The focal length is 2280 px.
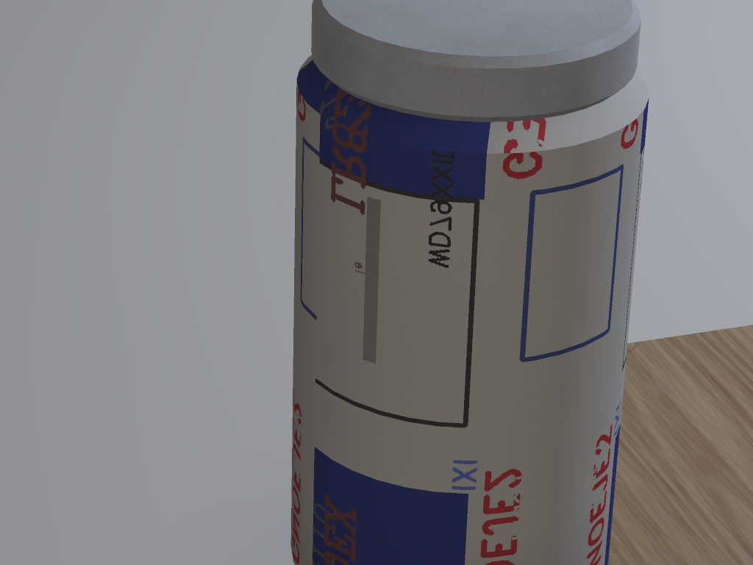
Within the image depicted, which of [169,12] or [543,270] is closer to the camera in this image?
[543,270]

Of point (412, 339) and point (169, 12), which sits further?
point (169, 12)

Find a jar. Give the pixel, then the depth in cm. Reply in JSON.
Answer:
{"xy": [463, 279], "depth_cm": 49.6}

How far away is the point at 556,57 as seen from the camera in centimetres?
48.1

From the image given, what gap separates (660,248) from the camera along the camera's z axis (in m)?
0.749

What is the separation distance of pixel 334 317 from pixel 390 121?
0.171ft

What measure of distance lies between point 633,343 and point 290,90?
227 mm

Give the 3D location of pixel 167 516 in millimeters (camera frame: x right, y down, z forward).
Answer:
(-55, 61, 597)

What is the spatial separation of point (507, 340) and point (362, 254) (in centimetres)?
3.7

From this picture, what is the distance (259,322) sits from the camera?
0.695m

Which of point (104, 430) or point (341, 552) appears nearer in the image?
point (341, 552)

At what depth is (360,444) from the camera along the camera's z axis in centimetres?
52.4

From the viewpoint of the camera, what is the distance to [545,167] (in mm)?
487

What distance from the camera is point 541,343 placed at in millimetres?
507

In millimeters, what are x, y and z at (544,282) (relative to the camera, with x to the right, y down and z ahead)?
(37, 0, 500)

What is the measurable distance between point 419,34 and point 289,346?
0.688 feet

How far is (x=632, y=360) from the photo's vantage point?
0.678 meters

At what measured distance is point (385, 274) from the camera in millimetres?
501
